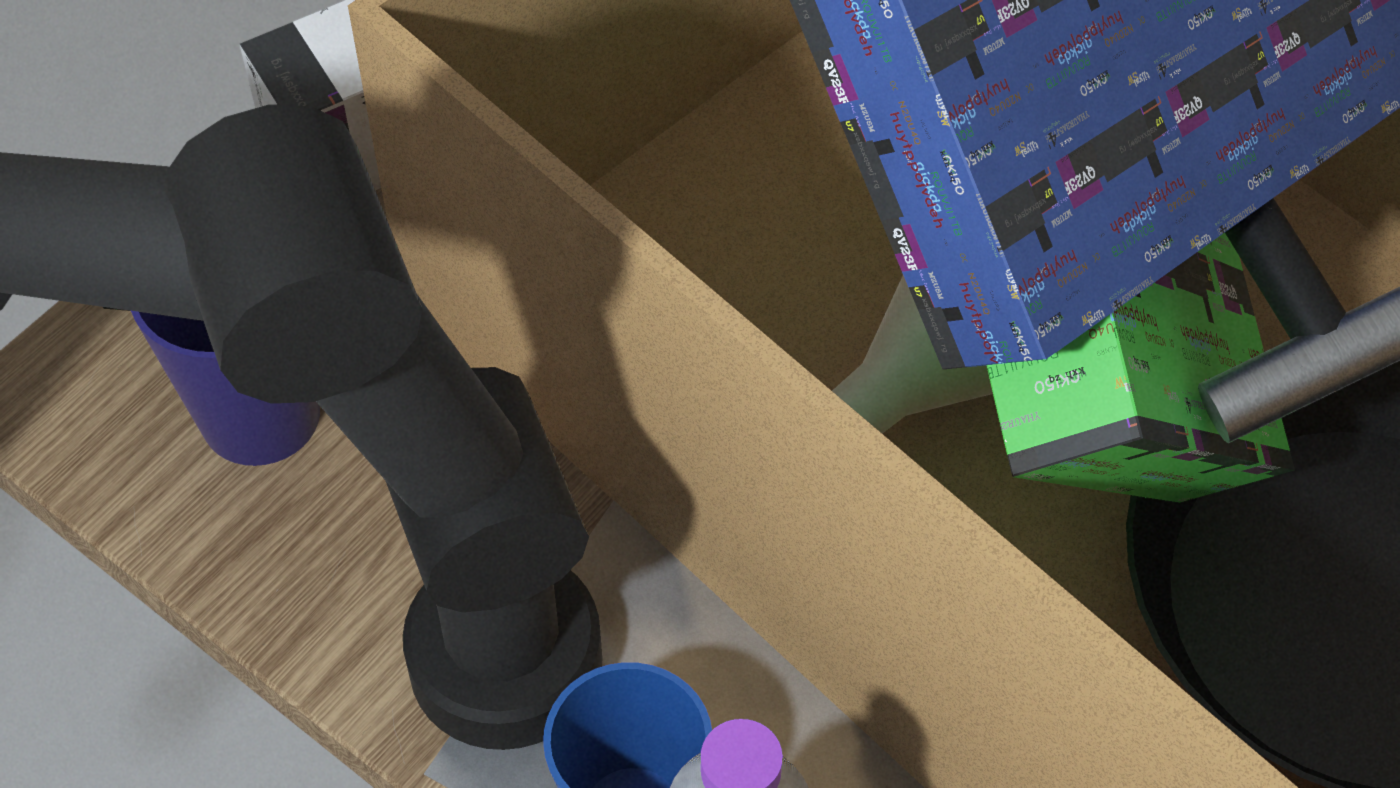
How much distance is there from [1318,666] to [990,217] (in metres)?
0.321

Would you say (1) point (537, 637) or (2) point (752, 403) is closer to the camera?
(2) point (752, 403)

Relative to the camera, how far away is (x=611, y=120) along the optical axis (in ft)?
3.838

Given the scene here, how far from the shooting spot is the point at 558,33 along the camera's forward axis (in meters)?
1.085

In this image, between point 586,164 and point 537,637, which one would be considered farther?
point 586,164

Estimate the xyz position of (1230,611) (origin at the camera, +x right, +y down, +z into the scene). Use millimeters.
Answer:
(244, 100, 1054)

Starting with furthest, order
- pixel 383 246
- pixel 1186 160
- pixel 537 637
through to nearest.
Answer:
pixel 537 637
pixel 1186 160
pixel 383 246

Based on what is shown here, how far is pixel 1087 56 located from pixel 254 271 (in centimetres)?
34.5

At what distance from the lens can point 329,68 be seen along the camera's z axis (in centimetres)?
114.2

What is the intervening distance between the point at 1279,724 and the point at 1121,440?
0.720 feet

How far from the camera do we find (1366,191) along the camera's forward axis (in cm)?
116.4

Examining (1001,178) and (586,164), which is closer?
(1001,178)

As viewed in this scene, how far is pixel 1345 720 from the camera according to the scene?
3.360 feet

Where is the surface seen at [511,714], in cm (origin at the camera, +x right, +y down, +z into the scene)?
(-8.2, 13.9, 99.5)

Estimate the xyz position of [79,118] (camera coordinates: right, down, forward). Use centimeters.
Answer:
(-63.6, -28.2, 234.6)

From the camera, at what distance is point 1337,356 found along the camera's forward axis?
3.010 feet

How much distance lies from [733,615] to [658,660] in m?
0.042

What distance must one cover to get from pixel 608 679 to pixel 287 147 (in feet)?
1.023

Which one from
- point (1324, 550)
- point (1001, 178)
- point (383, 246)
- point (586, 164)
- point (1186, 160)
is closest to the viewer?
point (383, 246)

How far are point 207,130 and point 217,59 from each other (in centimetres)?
170.2

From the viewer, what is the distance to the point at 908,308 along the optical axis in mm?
1077

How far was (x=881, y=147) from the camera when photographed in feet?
2.850

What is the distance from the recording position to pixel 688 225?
1.182 m
